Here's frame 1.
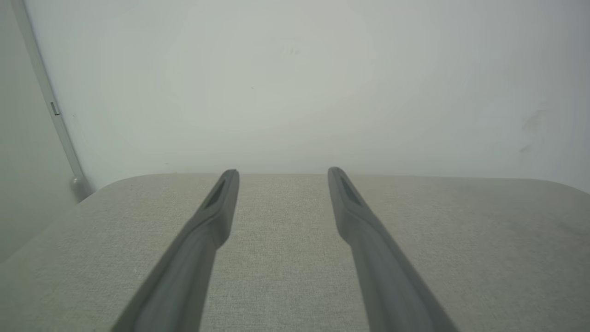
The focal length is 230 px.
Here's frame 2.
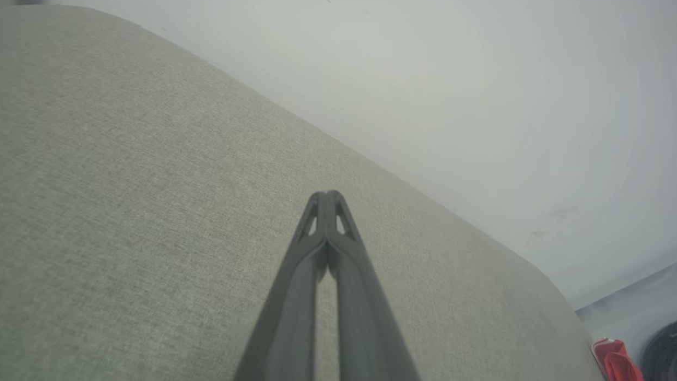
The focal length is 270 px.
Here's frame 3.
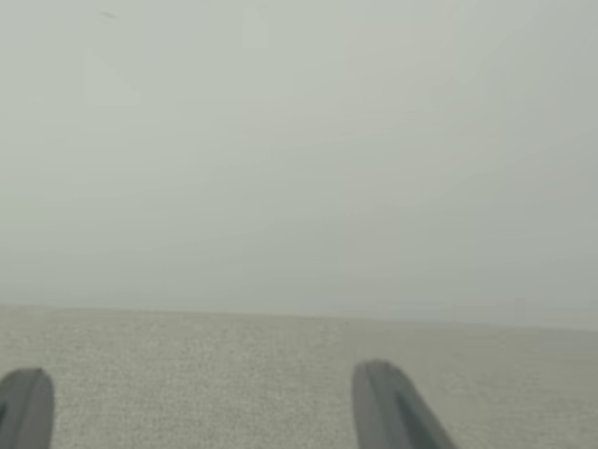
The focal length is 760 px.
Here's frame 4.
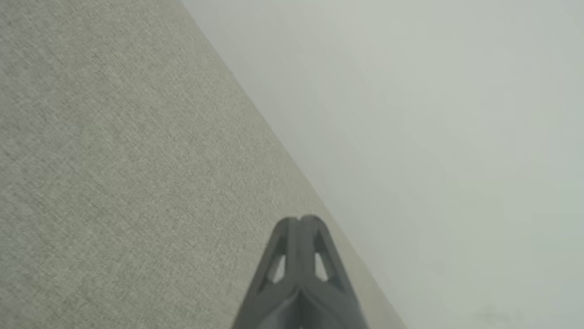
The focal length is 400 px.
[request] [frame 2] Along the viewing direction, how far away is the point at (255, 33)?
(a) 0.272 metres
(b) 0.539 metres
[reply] (b) 0.539 metres
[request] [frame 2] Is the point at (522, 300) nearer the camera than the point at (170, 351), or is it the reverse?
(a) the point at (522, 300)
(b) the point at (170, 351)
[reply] (b) the point at (170, 351)
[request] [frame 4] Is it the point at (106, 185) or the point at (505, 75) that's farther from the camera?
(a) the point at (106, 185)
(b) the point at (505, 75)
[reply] (b) the point at (505, 75)
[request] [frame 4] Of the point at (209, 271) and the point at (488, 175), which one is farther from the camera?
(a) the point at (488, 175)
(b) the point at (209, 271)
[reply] (a) the point at (488, 175)
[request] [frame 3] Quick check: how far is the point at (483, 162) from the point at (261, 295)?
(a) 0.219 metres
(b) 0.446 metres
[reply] (a) 0.219 metres
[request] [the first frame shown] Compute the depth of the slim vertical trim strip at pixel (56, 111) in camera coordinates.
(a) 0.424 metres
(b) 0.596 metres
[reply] (b) 0.596 metres
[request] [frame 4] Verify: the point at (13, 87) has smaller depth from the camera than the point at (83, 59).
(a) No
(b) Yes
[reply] (b) Yes
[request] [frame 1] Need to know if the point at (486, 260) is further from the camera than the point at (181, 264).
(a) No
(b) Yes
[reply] (b) Yes
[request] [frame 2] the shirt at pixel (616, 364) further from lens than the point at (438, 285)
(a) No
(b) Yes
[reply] (b) Yes
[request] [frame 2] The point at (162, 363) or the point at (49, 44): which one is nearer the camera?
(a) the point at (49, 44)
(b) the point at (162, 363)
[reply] (b) the point at (162, 363)
